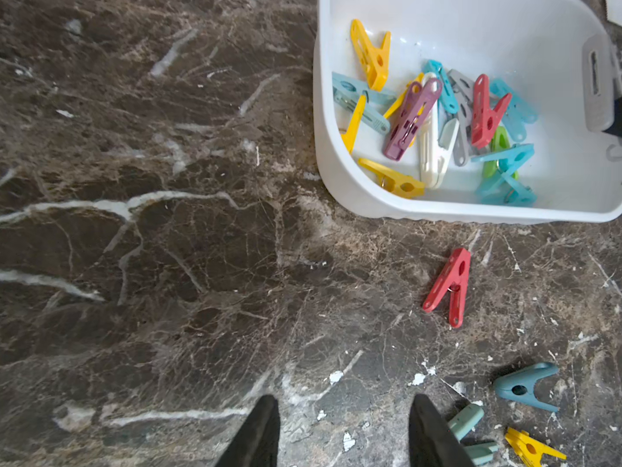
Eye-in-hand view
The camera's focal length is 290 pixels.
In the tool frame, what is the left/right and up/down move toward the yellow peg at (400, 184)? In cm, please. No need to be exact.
right by 4 cm, then up by 3 cm
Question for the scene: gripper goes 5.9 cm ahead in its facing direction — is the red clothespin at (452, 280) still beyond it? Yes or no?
yes
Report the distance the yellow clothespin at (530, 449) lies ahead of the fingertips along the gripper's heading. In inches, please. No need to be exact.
roughly 3 in
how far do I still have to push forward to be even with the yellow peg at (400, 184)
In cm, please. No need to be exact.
roughly 14 cm
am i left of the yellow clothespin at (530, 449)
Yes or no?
yes
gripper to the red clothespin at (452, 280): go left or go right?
right
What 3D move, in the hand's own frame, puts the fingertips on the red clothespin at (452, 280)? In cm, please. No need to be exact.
right by 8 cm, then down by 3 cm, then forward by 12 cm
